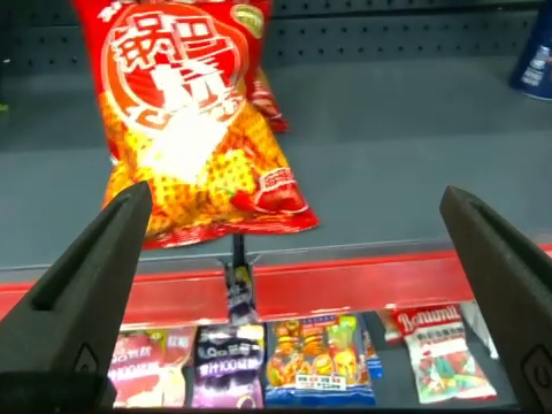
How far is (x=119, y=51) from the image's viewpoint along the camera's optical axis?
9.07 inches

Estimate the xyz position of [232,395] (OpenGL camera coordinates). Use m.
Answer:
(-0.063, -0.276, -0.547)

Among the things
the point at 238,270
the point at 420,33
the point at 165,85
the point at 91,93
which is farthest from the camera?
the point at 420,33

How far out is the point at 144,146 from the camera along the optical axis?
21.5 centimetres

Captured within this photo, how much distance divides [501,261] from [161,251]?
0.662 ft

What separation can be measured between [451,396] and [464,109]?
1.397 ft

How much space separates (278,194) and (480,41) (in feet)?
1.246

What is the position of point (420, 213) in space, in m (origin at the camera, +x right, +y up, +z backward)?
(0.105, -0.005, -0.276)

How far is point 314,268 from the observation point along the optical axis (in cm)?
24.6

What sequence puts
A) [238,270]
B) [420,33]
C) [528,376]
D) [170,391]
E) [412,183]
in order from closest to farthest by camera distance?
1. [528,376]
2. [238,270]
3. [412,183]
4. [420,33]
5. [170,391]

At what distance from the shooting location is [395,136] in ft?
1.149

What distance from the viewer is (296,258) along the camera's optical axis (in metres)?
0.246

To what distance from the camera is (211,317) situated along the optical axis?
0.249 meters

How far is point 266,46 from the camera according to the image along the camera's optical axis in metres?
0.441

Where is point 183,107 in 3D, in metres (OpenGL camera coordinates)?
(-0.053, 0.057, -0.219)

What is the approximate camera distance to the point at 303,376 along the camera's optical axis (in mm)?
555

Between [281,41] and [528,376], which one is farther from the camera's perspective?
[281,41]

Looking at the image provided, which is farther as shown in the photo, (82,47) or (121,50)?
(82,47)

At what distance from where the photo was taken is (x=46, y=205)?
28.3cm

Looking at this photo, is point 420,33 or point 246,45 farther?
point 420,33

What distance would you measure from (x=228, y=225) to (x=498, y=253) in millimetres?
178

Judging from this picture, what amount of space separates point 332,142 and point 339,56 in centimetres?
17.0

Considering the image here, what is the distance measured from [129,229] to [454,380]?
0.616 meters
